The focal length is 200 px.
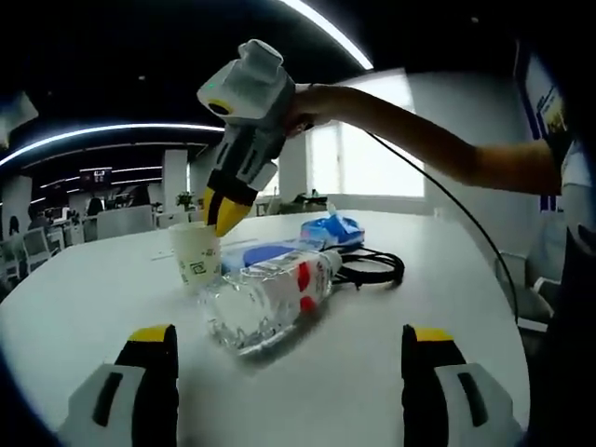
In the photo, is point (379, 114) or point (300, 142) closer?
point (379, 114)

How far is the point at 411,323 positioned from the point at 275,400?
0.14 m

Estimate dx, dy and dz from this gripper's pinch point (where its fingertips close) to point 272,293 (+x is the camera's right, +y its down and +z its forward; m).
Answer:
(-0.013, -0.007, 0.017)

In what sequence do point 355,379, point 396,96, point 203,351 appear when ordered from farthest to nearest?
point 396,96, point 203,351, point 355,379

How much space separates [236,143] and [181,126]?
15.101 feet

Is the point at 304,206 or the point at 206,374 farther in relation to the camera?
the point at 304,206

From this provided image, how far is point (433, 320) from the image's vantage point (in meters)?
0.15

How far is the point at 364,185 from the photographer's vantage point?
2.45m

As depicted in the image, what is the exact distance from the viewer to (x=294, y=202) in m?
2.83

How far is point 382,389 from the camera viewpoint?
0.287ft

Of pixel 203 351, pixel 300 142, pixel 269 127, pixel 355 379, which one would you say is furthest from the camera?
pixel 300 142

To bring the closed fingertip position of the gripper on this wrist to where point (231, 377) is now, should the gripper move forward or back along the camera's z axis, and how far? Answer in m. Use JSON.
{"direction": "back", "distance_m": 0.020}

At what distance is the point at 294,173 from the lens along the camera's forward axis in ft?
10.66

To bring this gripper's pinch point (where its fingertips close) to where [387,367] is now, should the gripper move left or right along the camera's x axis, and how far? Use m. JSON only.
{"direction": "right", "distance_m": 0.070}

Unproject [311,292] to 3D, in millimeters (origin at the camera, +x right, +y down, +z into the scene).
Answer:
(16, 51, 171)

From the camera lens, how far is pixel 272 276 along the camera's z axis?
0.15 m

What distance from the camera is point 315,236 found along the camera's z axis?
42.1 cm

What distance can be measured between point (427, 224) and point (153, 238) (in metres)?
1.19

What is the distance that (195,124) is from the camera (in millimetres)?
3545

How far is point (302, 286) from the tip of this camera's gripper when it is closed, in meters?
0.04

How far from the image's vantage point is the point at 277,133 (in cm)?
18.3

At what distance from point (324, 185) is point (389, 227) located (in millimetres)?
2324

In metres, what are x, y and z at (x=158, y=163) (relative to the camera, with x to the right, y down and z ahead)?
(-4.046, -2.163, 4.603)

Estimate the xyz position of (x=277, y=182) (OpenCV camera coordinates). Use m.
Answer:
(-0.298, -0.997, 3.577)

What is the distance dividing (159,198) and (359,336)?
20.703 feet

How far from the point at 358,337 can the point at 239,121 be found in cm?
23.8

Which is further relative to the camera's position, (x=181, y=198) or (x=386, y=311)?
(x=181, y=198)
